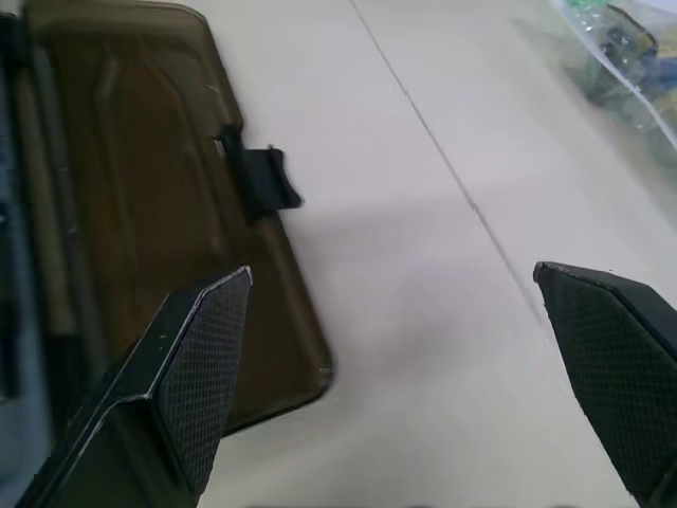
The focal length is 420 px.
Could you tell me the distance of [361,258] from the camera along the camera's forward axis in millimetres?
207

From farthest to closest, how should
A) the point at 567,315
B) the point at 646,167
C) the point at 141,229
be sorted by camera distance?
1. the point at 646,167
2. the point at 141,229
3. the point at 567,315

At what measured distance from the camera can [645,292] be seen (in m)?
0.072

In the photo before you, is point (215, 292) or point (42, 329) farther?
point (42, 329)

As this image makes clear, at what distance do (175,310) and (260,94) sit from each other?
0.190m

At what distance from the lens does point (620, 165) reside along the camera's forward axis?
0.358m

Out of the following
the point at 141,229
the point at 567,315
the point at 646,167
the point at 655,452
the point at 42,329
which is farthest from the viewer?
the point at 646,167

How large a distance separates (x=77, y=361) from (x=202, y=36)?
184 millimetres

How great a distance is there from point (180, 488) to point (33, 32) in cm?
22.0

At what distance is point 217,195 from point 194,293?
120mm

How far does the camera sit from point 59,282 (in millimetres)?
138

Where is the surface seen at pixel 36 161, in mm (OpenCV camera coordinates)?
(-117, -35, 157)

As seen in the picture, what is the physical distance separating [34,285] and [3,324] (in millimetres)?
16

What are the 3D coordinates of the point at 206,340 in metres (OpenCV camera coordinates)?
(-0.023, 0.015, 0.073)

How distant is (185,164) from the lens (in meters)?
0.187

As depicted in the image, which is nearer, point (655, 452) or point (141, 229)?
point (655, 452)

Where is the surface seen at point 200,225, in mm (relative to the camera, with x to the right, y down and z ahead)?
(-59, -12, 177)

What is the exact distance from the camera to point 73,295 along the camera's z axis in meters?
0.140

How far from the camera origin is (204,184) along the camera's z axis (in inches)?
7.34

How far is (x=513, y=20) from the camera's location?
0.404 metres

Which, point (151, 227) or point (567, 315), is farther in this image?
point (151, 227)

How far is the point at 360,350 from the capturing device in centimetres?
18.2

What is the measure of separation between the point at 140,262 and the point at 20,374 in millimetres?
55
